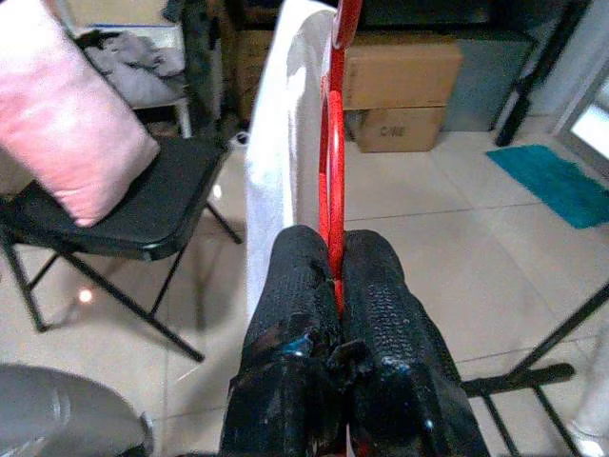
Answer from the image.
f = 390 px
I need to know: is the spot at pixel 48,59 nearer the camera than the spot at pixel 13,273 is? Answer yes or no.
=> Yes
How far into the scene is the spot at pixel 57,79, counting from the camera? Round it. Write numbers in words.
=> Twenty-seven inches
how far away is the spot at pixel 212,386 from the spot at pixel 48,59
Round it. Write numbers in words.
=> Thirty inches
